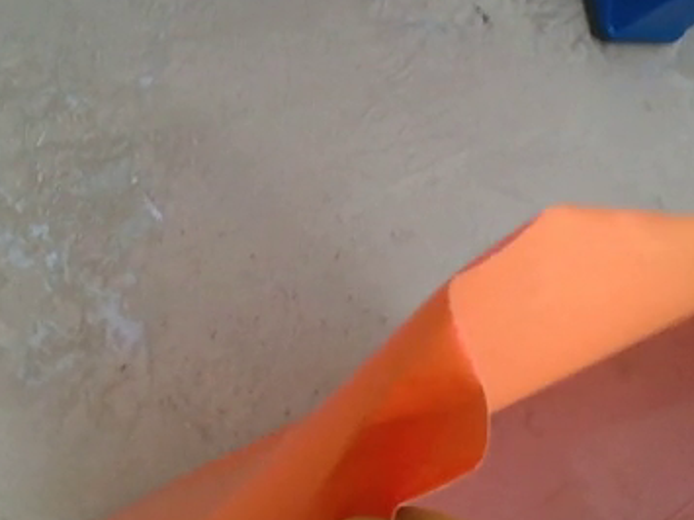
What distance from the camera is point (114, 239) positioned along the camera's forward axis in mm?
261

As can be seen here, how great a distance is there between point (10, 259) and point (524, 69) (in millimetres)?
240

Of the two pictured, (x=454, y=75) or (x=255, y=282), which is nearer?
(x=255, y=282)

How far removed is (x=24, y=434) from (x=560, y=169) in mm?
254

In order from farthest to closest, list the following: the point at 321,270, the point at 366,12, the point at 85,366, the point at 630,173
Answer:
the point at 630,173 > the point at 366,12 > the point at 321,270 > the point at 85,366

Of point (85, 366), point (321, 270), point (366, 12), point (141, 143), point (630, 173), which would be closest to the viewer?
point (85, 366)

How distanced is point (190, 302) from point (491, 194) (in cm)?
14.5

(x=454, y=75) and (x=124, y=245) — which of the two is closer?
(x=124, y=245)

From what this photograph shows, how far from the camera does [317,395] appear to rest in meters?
0.285

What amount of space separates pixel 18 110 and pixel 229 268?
87 millimetres

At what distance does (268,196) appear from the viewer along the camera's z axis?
289 millimetres

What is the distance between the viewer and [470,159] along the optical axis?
0.336 m

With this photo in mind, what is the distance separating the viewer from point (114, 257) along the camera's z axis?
260mm

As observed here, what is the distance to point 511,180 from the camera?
344 millimetres

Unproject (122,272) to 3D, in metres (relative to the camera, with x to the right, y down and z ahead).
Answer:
(-0.075, 0.004, 0.260)

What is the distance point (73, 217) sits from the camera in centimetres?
25.6

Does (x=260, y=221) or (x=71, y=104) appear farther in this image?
(x=260, y=221)

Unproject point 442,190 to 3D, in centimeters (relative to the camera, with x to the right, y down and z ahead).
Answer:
(4.1, -3.0, 32.6)

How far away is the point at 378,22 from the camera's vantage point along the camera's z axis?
32.5 cm

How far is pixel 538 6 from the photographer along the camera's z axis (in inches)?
14.61

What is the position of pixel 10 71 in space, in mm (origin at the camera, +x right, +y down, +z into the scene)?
(-110, -62, 255)

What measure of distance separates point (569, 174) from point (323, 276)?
143mm

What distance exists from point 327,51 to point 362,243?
0.080 meters
